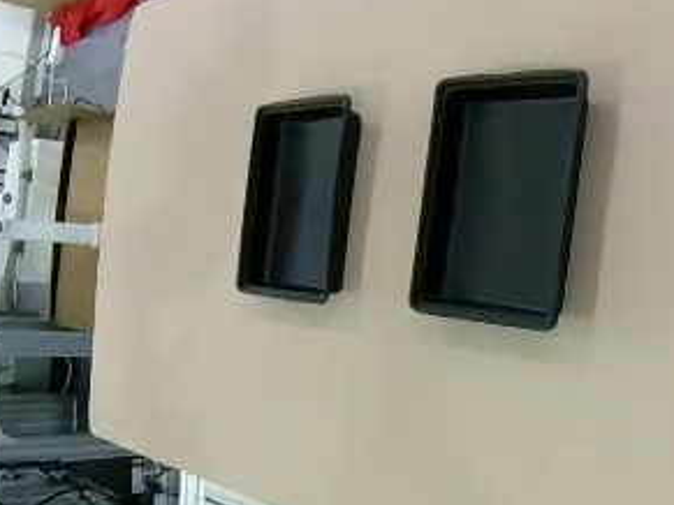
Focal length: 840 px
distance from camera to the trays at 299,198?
approximately 32.2 inches
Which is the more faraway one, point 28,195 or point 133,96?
point 28,195
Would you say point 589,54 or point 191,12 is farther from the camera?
point 191,12
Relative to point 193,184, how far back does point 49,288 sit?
approximately 59.4 inches
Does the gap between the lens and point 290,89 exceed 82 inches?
no
